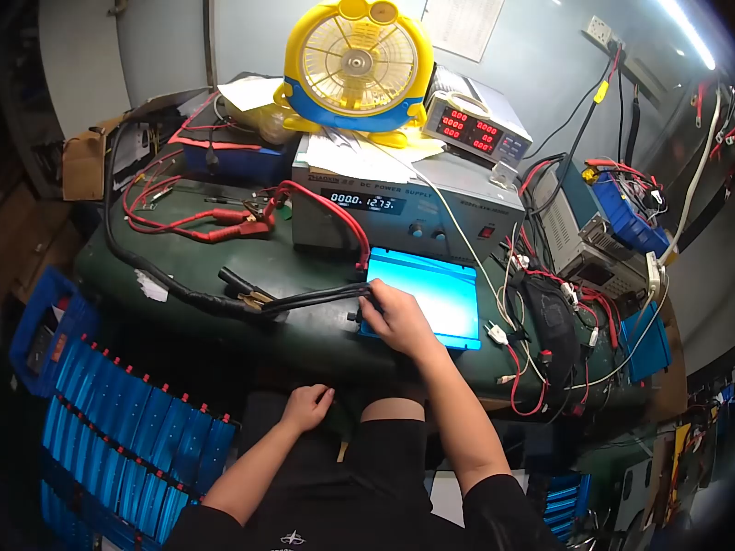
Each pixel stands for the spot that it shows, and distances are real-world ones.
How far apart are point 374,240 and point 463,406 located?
345 mm

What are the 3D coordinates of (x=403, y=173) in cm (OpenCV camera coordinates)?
(5.9, -16.6, 43.5)

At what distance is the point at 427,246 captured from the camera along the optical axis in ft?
1.86

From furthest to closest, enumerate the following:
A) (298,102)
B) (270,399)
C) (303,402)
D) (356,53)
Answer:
(270,399) → (303,402) → (298,102) → (356,53)

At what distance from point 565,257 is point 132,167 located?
139.7 cm

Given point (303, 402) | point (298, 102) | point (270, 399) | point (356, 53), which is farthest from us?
point (270, 399)

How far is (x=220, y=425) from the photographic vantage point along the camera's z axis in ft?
1.88

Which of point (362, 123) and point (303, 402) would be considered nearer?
point (362, 123)

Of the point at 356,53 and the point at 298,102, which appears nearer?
the point at 356,53

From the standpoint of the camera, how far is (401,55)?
1.393 feet

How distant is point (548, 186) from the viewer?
2.634 ft

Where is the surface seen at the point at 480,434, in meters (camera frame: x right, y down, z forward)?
(0.162, 0.223, 0.329)

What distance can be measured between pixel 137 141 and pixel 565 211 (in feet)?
4.59

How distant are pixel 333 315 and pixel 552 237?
732mm

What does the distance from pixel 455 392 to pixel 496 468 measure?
14.4 centimetres

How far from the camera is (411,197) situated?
0.46m

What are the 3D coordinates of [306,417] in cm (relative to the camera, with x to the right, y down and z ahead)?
(-11.5, 27.1, 48.0)

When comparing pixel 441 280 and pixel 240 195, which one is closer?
pixel 441 280

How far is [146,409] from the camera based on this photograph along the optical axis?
537mm

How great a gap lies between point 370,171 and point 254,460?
54.8 centimetres

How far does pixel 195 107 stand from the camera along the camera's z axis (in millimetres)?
726

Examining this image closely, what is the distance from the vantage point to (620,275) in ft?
2.09

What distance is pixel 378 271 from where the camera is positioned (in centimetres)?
54.0
